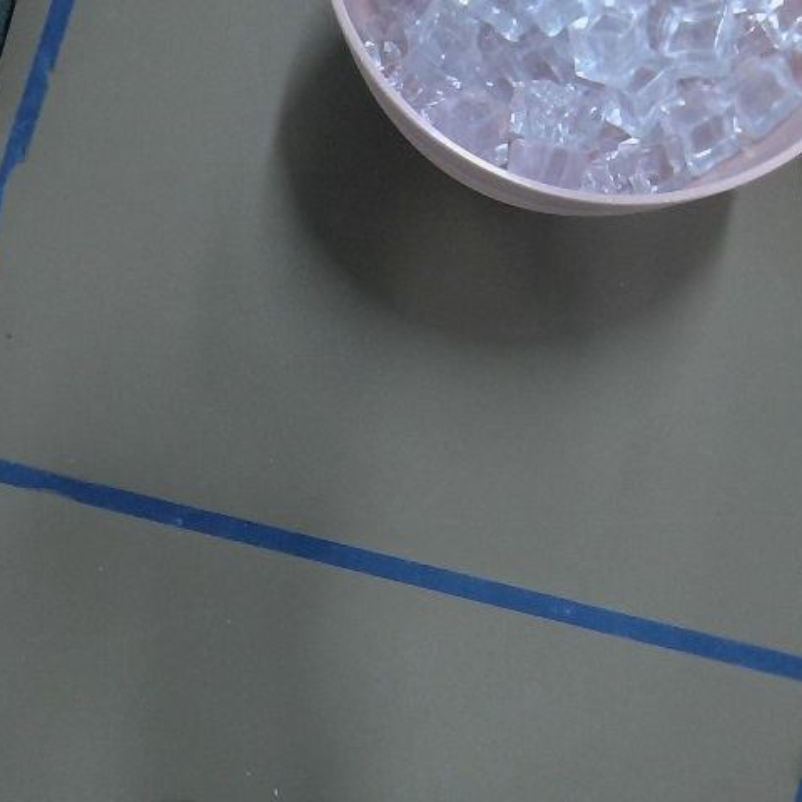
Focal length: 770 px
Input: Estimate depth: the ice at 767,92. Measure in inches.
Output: about 11.3 in
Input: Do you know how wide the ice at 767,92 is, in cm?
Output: about 2.5 cm
